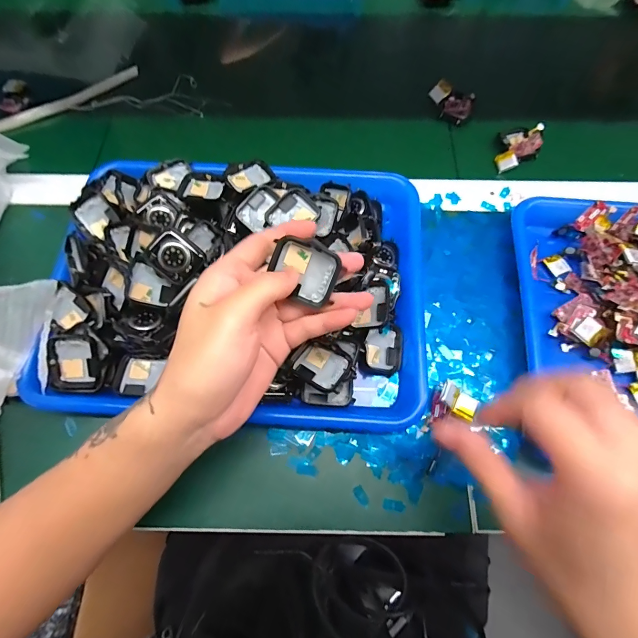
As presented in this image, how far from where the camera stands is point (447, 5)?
0.512m

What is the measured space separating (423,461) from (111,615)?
0.762 metres

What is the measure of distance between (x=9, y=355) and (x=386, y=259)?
330mm

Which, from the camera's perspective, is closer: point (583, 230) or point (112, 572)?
point (583, 230)

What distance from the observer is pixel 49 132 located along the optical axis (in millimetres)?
410

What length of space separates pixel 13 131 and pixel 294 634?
2.028 feet

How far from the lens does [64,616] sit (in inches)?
27.51

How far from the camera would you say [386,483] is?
11.23 inches

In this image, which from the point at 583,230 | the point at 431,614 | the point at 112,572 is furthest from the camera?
the point at 112,572

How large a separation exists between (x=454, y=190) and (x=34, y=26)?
75.0 cm

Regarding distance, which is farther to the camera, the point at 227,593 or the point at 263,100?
the point at 263,100

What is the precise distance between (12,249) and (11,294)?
5.23 inches

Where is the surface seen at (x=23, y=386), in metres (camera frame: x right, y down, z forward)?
(-0.237, 0.054, 0.282)

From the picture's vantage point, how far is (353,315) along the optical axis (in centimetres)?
22.2

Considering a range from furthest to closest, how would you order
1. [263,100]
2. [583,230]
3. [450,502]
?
[263,100]
[583,230]
[450,502]

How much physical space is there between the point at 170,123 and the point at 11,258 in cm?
24.3

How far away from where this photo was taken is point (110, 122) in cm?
43.2

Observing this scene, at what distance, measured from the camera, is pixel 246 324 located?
0.189 meters

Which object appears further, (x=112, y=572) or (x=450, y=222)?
(x=112, y=572)

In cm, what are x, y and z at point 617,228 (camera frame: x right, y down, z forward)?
(29.1, -8.8, 34.2)

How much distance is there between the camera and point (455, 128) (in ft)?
1.372

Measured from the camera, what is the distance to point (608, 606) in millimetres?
152

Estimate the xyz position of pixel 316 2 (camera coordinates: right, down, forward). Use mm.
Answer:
(-3, -512, 570)
